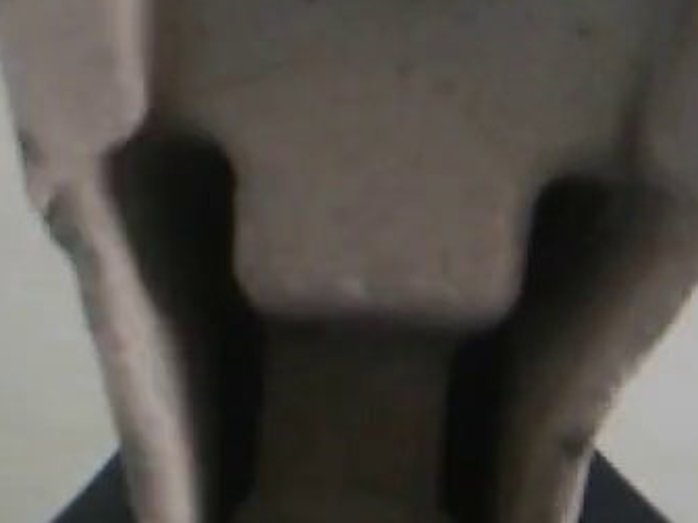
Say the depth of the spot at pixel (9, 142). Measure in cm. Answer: 52.1 cm
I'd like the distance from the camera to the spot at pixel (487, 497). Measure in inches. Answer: 3.8 in
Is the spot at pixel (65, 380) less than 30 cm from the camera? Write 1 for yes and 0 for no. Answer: 0
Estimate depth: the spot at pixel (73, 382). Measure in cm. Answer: 45.3 cm
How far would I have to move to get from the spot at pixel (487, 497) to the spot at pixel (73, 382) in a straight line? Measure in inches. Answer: 15.0 in
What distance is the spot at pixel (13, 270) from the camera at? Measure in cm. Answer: 48.0 cm
